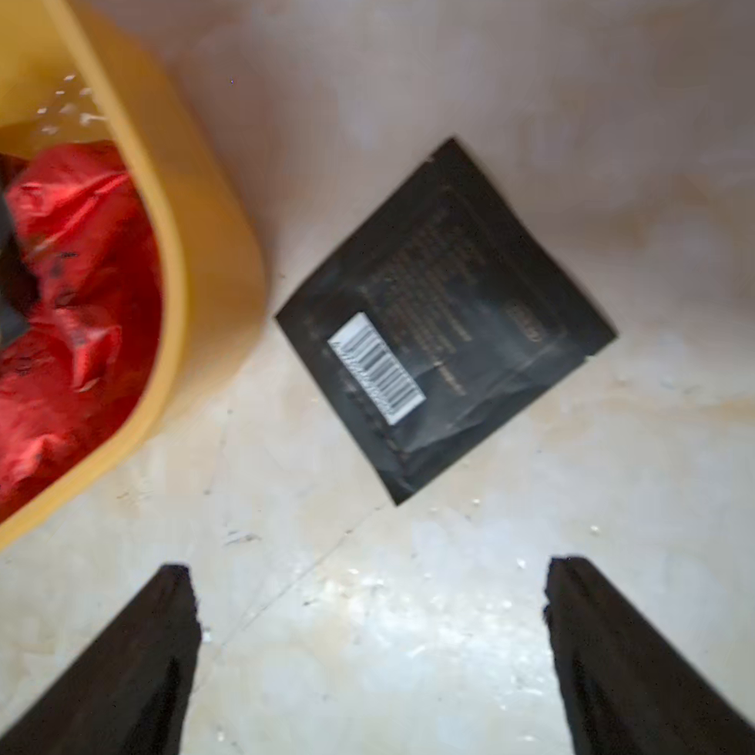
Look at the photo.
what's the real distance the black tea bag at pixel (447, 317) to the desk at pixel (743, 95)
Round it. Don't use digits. Ten centimetres
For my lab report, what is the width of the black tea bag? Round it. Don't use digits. Nine centimetres
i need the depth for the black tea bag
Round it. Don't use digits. Seventeen centimetres
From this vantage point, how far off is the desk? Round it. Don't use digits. Fifteen centimetres
